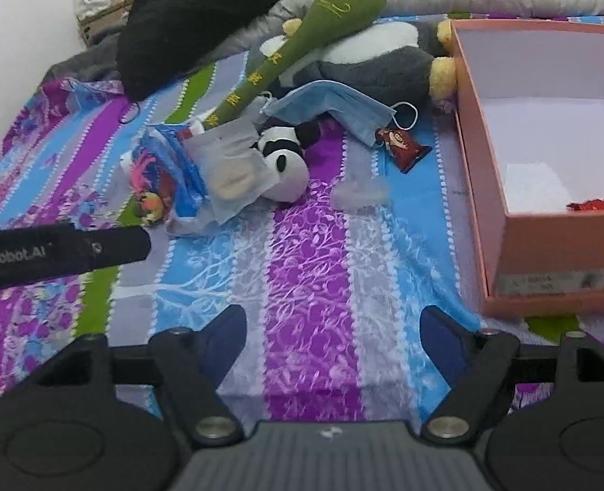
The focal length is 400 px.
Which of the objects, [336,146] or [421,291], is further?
[336,146]

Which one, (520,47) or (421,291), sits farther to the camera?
(520,47)

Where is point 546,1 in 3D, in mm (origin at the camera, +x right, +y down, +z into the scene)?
(471, -473, 556)

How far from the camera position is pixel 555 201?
0.34 meters

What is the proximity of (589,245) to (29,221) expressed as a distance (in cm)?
73.7

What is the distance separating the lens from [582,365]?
7.1cm

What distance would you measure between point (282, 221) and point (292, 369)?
166 millimetres

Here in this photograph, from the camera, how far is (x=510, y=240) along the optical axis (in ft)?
0.72

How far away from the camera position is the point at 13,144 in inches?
32.03

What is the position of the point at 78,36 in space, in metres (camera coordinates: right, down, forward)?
(-1.164, -1.025, 1.576)

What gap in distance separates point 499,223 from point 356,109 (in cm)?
27.3

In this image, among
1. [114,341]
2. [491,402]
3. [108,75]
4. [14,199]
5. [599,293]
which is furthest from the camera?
[108,75]

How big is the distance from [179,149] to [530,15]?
2.235ft

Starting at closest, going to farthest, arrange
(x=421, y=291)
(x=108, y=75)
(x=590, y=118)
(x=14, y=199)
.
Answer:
(x=421, y=291) → (x=590, y=118) → (x=14, y=199) → (x=108, y=75)

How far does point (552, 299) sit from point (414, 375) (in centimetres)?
12.1

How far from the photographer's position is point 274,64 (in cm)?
46.9

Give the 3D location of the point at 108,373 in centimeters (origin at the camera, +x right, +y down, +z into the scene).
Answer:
(-4.0, 2.7, 7.2)

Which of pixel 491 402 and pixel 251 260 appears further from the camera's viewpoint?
pixel 251 260

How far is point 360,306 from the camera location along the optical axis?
329mm

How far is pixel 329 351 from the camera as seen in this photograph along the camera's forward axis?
311 millimetres

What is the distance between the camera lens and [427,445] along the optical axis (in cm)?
5.3

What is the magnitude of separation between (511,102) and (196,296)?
46.3cm

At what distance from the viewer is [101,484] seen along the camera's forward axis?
4.3cm
